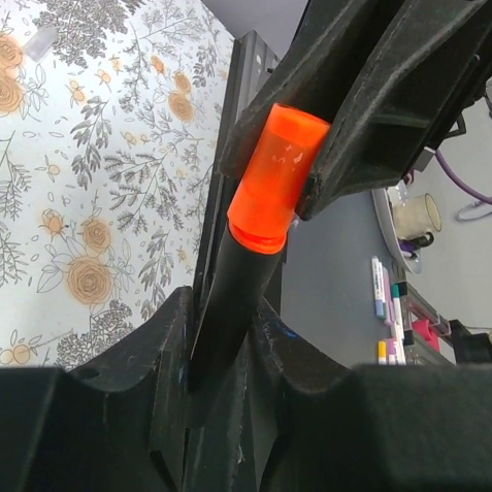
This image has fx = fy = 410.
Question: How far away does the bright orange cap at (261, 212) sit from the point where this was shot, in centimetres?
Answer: 9.6 centimetres.

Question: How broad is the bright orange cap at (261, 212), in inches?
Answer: 0.6 inches.

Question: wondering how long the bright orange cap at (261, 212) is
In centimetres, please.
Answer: 3.5 centimetres.

